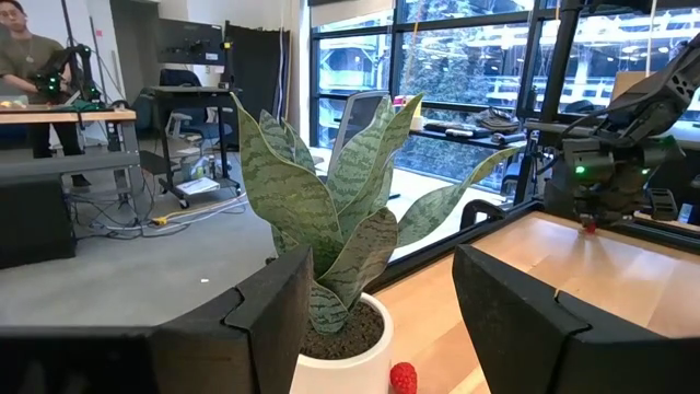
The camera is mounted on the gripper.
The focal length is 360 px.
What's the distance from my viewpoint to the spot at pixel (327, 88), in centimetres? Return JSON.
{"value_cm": 468.1}
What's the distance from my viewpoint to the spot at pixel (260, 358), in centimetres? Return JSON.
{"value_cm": 6.5}
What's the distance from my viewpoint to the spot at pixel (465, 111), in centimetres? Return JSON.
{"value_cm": 356.7}
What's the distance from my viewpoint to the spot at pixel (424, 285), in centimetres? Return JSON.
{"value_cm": 47.0}
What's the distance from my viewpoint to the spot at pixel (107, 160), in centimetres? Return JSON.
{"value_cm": 232.6}
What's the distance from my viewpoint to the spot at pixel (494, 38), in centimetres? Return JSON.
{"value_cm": 329.5}
